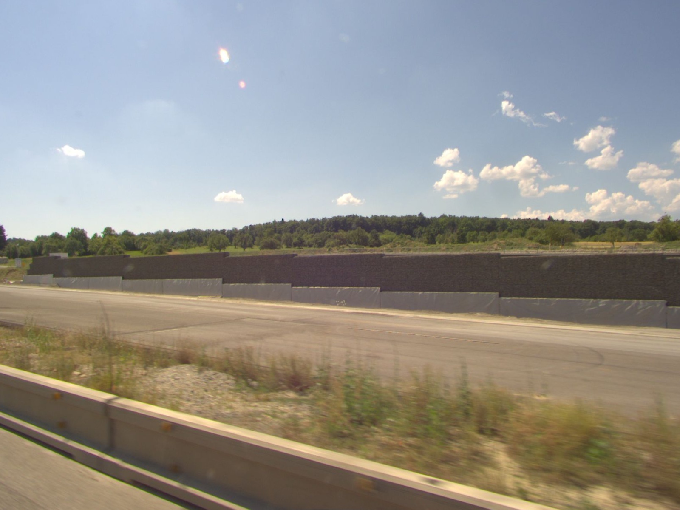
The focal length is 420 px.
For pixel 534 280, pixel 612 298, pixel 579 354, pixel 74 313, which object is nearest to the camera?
pixel 579 354

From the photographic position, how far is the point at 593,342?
21.1 metres

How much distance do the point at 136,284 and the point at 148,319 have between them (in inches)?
1400

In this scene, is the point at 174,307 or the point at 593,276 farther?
the point at 174,307

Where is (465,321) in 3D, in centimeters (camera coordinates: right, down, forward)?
(850, 436, 2881)

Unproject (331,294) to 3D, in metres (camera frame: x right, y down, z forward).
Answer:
(-0.88, 3.71, 40.34)

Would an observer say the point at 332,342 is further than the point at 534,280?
No

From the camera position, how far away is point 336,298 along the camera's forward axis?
40.0 metres

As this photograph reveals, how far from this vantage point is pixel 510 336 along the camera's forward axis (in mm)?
22432

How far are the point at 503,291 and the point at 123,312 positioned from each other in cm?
2806

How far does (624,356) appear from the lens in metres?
17.6

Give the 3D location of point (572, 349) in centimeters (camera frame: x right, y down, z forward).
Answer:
(1022, 401, 1886)

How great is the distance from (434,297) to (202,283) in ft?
92.7

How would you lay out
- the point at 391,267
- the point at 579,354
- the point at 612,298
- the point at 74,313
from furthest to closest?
the point at 391,267 > the point at 612,298 > the point at 74,313 > the point at 579,354

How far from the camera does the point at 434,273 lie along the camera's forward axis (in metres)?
35.6

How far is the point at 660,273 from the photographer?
28.2 m

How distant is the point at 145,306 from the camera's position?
33.4 meters

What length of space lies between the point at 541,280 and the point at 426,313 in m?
8.67

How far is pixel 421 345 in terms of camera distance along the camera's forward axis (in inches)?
735

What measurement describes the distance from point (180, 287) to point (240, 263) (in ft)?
34.2

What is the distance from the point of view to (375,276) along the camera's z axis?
126 ft

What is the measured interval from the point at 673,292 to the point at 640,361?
1484 cm

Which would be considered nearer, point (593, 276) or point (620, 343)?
point (620, 343)
